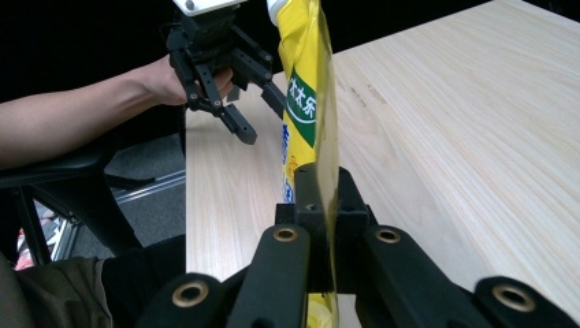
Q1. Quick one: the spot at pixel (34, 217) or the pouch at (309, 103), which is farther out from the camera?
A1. the spot at pixel (34, 217)

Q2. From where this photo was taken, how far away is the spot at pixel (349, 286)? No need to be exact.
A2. 8 centimeters

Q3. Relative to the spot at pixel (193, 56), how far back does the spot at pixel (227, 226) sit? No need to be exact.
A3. 5 centimeters

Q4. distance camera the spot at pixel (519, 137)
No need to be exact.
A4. 32 centimeters

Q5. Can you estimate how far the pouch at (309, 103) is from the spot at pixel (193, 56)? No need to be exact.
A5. 22 centimeters

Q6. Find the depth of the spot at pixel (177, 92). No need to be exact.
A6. 36 centimeters

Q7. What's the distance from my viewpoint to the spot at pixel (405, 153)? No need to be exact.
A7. 34 centimeters

